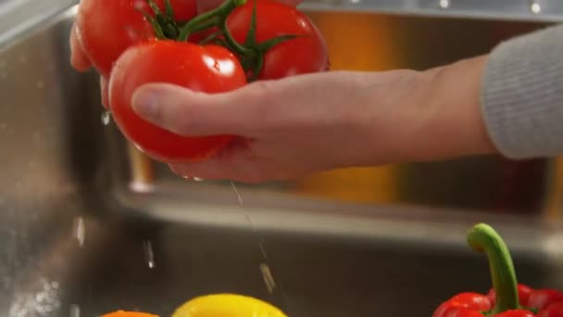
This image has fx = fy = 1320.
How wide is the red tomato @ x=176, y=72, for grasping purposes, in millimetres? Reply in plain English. The red tomato @ x=176, y=72 is approximately 72mm in width.
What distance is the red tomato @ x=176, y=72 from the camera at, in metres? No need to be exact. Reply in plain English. Seen from the camera, the red tomato @ x=176, y=72 lies at a depth of 0.68m.
